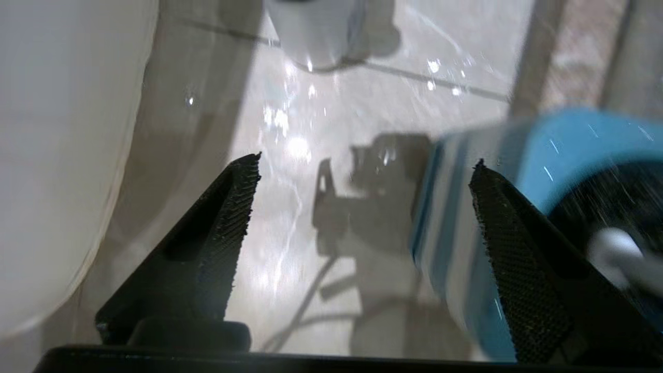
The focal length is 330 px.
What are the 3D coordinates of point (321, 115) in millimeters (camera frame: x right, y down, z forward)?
(-12, -66, 310)

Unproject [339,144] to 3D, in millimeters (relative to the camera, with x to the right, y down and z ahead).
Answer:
(5, -40, 313)

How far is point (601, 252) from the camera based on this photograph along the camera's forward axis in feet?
0.395

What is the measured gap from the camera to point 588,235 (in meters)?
0.124

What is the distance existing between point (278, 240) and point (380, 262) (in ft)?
0.335

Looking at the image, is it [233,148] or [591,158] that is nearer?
[591,158]

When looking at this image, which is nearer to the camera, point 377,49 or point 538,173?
point 538,173

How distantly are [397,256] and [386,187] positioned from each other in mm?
69

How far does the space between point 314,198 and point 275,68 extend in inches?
4.95

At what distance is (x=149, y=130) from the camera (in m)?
0.310

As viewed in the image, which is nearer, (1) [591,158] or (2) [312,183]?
(1) [591,158]

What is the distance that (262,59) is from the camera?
0.306 metres

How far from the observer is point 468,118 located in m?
0.322

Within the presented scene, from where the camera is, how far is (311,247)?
1.055 feet

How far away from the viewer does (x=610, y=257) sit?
0.386 ft

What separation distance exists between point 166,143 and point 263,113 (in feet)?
0.315

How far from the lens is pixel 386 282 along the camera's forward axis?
12.85 inches

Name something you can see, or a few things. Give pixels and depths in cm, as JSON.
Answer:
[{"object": "blue-topped striped holder", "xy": [517, 170], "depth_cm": 11.2}]
